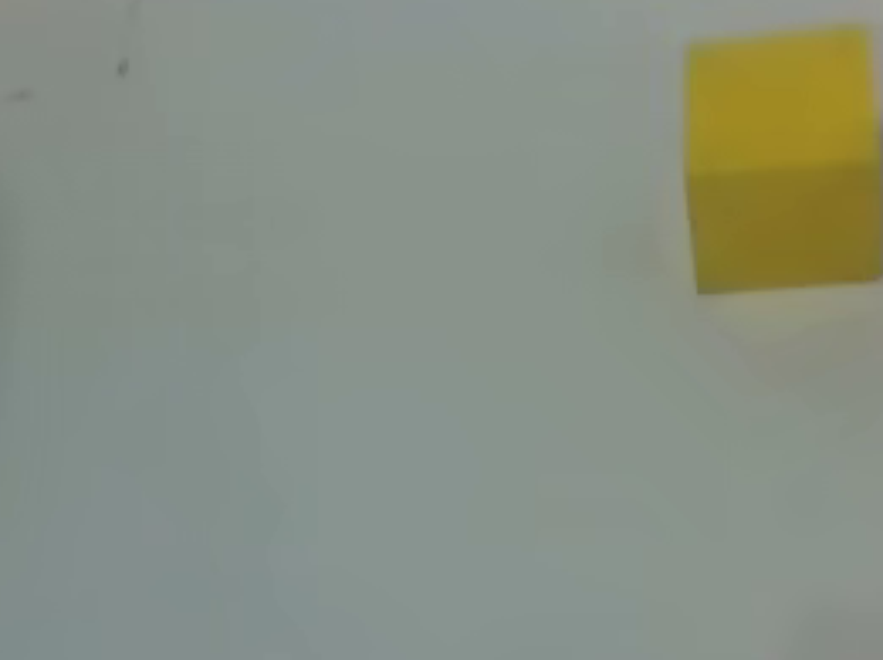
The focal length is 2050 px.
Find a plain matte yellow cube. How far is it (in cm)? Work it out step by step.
Position in the image: (786, 204)
Edge pixels: (774, 40), (793, 286)
Span in the image = √((793 - 774)² + (286 - 40)²) = 247 px
Physical span ≈ 4.9 cm
Distance from the camera = focal length × physical span / span in the image = 2050 × 4.9 / 247 = 40.7 cm
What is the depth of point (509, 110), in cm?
47.1
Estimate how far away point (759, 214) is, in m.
0.406
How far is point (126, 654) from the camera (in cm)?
40.1
